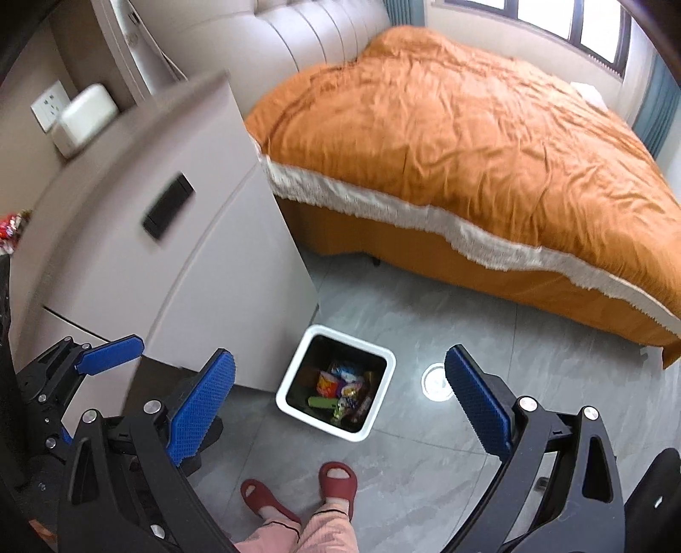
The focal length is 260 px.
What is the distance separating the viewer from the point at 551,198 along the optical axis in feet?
1.37

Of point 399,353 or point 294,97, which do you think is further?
point 399,353

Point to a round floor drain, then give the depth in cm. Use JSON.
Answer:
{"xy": [436, 382], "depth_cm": 75.5}

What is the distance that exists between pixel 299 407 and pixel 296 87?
0.85m

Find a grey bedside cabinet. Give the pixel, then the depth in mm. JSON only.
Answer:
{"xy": [149, 238], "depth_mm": 226}

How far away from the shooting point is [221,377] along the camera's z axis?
0.10m

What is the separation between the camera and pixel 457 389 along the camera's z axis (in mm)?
96

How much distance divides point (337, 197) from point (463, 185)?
0.28 m

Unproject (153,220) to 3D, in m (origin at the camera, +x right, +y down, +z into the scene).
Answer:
(-0.201, -0.064, 0.223)

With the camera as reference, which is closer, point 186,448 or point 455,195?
point 186,448

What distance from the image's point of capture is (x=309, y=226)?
0.79m

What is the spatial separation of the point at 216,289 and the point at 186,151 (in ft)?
0.68

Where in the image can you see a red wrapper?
[11,228]

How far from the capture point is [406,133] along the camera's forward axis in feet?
1.70

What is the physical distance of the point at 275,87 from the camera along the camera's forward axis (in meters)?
0.54

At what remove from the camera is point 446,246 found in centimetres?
61.7

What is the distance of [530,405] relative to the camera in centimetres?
6.2

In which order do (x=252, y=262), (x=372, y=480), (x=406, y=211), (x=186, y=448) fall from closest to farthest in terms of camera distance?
(x=186, y=448) < (x=252, y=262) < (x=406, y=211) < (x=372, y=480)

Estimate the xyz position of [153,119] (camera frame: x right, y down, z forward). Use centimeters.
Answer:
(-17.7, -15.2, 16.4)

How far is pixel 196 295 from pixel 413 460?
757 mm

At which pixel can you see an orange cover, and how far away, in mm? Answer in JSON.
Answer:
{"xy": [468, 141], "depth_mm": 500}
